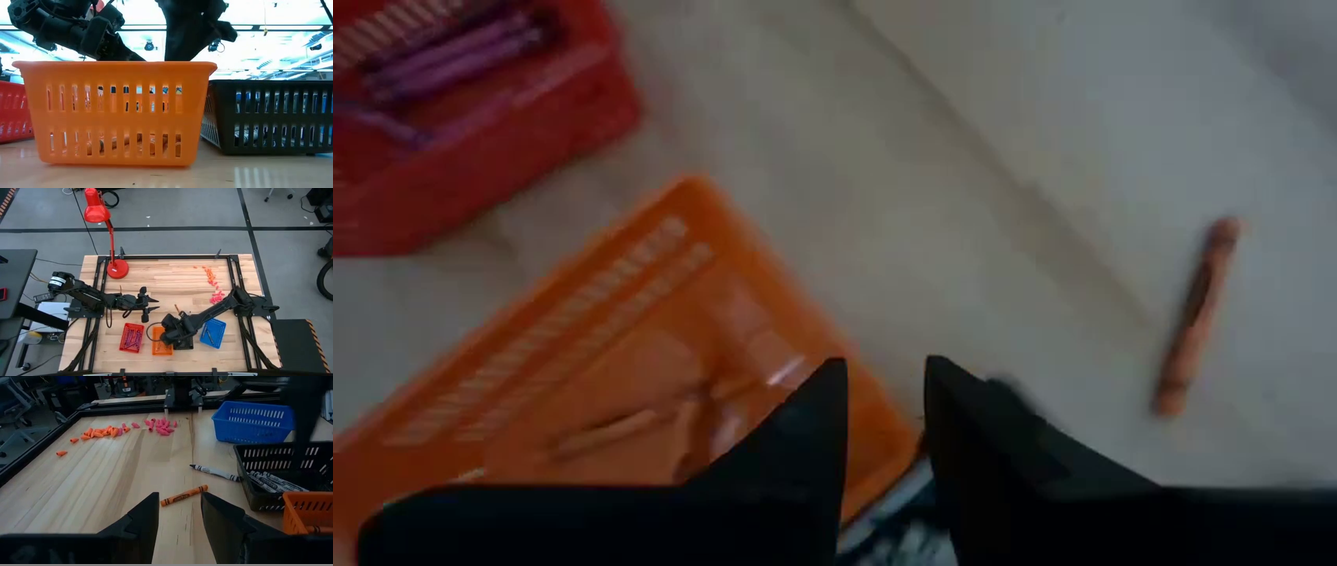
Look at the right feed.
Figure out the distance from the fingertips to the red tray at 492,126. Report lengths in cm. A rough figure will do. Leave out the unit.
16
